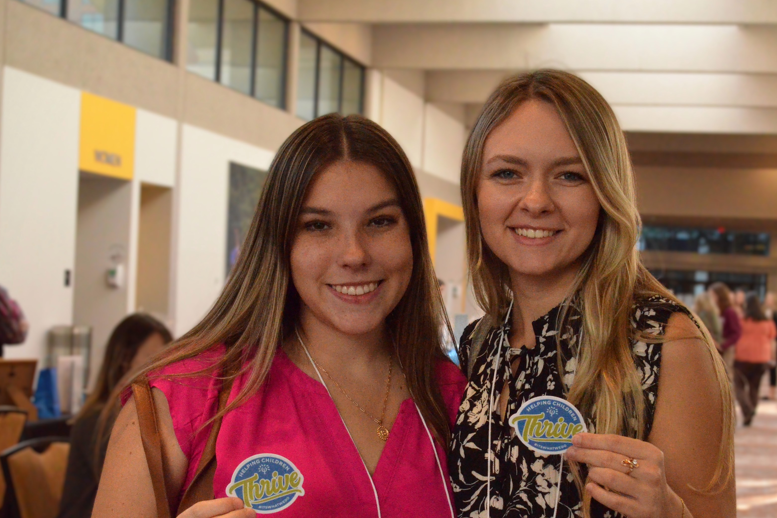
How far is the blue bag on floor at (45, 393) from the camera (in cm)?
645.7
